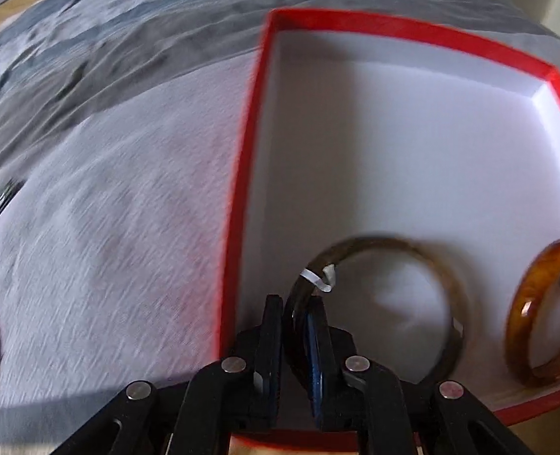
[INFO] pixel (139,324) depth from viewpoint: 11.6 cm
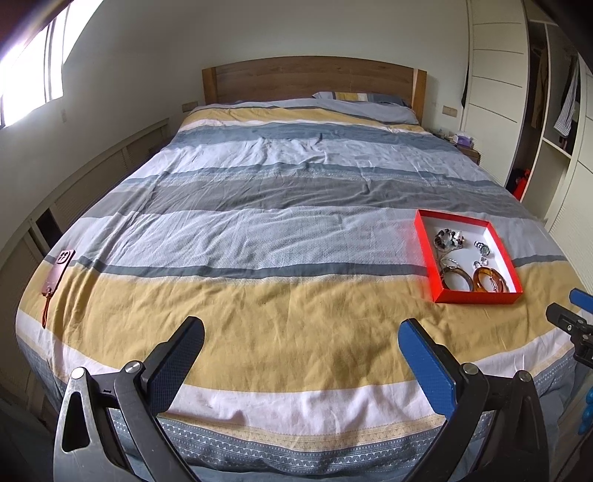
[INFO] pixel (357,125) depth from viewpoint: 117.2 cm
